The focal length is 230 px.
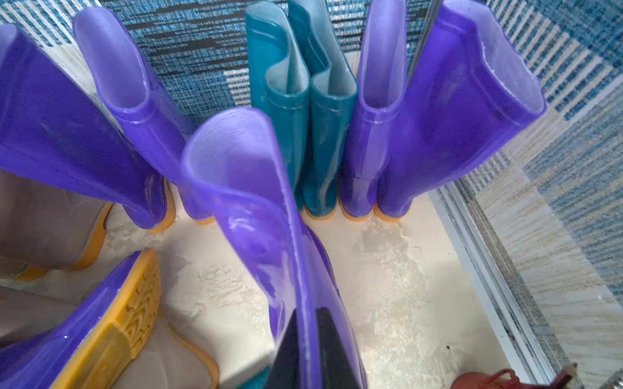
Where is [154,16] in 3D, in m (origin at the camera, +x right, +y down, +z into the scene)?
(-0.259, -0.274, 0.382)

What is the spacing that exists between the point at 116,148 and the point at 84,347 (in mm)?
222

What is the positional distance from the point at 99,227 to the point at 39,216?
3.80 inches

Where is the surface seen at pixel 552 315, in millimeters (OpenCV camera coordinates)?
(356, 166, 348)

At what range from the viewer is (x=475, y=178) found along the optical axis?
1.471ft

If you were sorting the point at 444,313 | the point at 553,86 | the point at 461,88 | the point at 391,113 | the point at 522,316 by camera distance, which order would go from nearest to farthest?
the point at 391,113, the point at 461,88, the point at 553,86, the point at 444,313, the point at 522,316

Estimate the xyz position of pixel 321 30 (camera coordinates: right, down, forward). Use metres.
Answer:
(0.010, -0.150, 0.228)

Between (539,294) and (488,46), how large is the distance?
14.18 inches

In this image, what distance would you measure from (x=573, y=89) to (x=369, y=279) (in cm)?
34.1

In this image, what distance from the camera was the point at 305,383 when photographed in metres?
0.062

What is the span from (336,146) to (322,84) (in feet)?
0.204

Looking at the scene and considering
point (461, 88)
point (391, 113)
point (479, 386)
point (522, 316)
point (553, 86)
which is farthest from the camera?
point (522, 316)

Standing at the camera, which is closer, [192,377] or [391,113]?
[391,113]

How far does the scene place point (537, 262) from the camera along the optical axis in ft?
1.173

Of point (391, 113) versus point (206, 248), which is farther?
point (206, 248)

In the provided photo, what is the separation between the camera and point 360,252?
403mm

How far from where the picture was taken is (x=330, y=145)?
0.235 meters

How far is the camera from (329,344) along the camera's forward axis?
2.90 inches

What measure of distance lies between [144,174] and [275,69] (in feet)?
1.001

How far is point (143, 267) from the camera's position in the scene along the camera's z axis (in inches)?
10.97

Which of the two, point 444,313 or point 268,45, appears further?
point 444,313

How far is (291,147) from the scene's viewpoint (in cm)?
24.3

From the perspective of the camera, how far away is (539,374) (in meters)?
0.348
